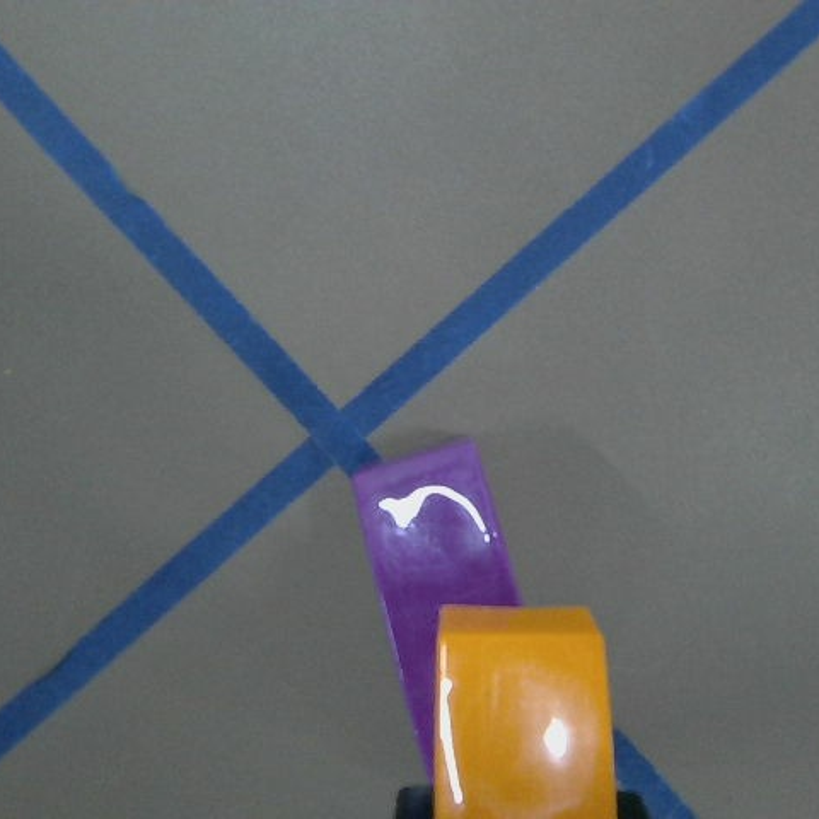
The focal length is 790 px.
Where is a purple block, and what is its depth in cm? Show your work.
Position in the image: (434, 546)
Endpoints: (387, 622), (517, 589)
Size in pixels = √((517 - 387)² + (622 - 589)²) = 134 px
True size ≈ 3.3 cm
Distance = focal length · true size / size in pixels = 790 · 3.3 / 134 = 19.5 cm
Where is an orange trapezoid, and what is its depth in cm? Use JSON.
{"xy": [522, 707], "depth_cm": 13.9}
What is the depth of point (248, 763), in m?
0.210
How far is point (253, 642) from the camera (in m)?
0.209
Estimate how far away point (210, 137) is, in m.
0.204
